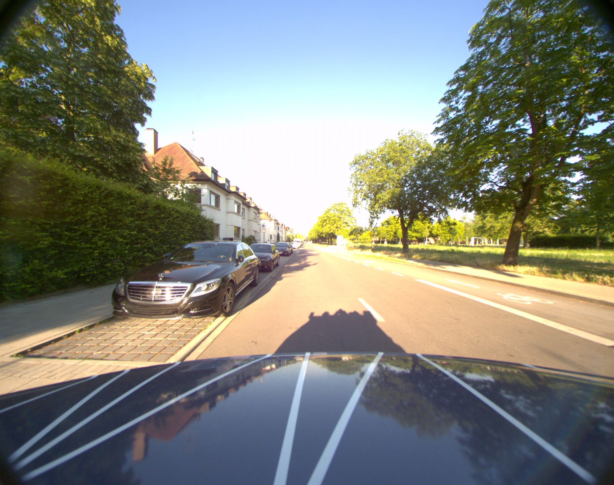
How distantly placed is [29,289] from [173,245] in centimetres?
491

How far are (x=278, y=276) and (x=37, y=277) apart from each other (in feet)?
23.6

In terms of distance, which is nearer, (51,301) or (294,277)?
(51,301)

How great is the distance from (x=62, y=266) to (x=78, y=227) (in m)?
0.99

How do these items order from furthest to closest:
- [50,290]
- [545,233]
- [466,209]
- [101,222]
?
[545,233] > [466,209] > [101,222] > [50,290]

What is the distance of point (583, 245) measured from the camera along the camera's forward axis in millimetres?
30953

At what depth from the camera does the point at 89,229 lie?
567 centimetres

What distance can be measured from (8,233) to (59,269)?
1288 mm

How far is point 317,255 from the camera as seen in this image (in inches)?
946

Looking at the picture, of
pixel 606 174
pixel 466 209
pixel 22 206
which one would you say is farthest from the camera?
pixel 466 209

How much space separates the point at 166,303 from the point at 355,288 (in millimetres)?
5429

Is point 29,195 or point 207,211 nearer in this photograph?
point 29,195

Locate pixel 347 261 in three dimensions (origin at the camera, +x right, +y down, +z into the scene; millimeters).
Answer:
(3053, 1274, 16925)

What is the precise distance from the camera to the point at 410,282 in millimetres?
8055

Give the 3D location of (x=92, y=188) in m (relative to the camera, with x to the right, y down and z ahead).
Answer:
(-5.68, -1.47, 5.68)

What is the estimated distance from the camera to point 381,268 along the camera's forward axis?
39.3 ft

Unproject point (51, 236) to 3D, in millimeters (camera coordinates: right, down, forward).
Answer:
(-5766, -197, 4849)

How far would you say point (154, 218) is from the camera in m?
8.36

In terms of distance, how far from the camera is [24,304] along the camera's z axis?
4671 mm

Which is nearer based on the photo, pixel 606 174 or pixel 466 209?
pixel 606 174

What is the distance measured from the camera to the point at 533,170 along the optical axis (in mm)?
8487

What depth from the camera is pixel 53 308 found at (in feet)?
15.5

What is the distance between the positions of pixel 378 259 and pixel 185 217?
1302 centimetres
